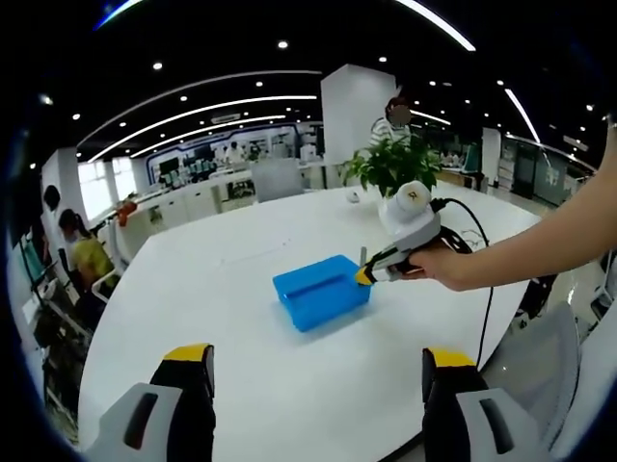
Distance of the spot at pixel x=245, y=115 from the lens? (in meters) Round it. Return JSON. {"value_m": 4.39}
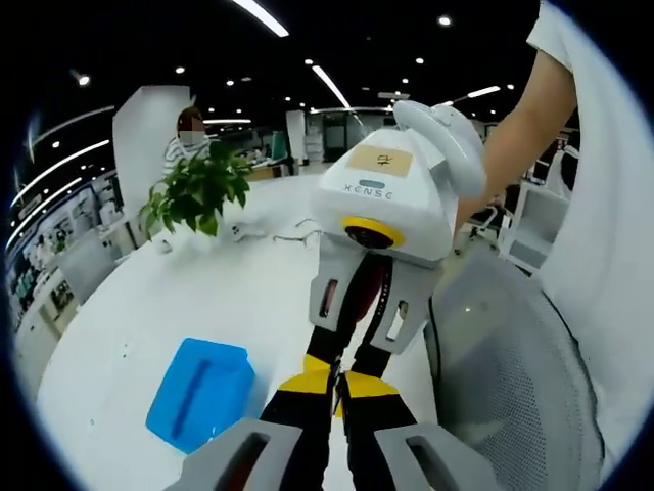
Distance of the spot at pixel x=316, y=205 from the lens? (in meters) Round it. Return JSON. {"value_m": 0.08}
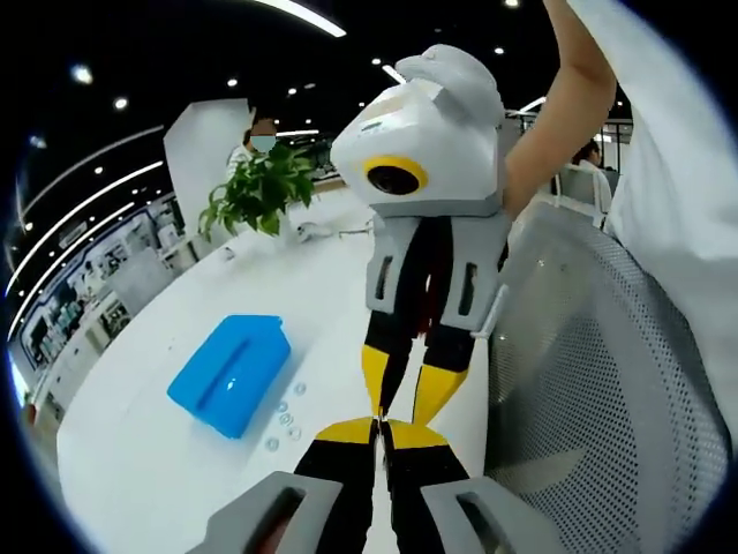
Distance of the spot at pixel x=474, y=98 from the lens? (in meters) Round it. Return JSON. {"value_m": 0.07}
